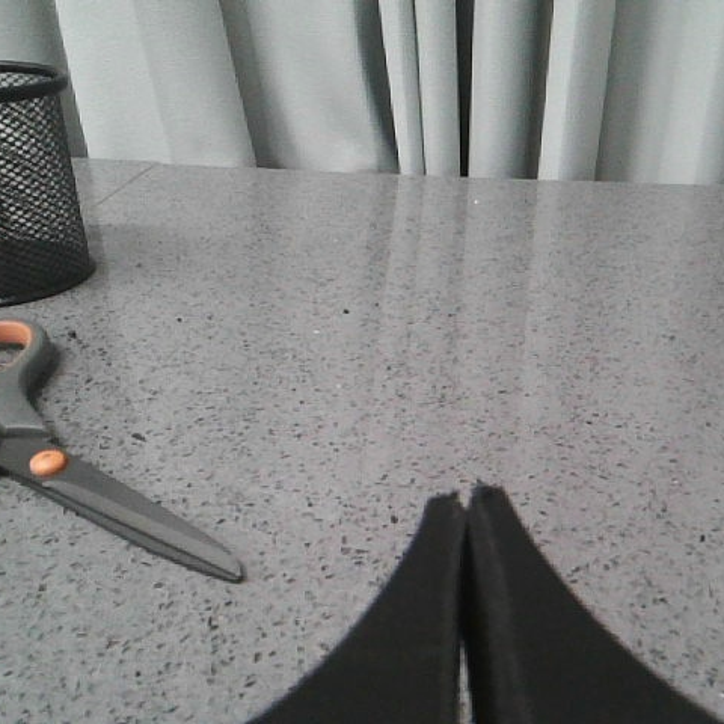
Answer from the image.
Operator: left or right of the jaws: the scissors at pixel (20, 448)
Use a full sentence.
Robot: Relative to the end effector, the scissors at pixel (20, 448) falls on the left.
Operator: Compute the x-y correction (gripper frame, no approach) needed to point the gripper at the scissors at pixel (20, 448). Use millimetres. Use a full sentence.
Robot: Aligning the claw with the scissors at pixel (20, 448) in the gripper frame takes 146mm to the left and 46mm down.
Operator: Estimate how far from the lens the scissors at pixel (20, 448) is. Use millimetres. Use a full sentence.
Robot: The distance from the camera to the scissors at pixel (20, 448) is 243mm.
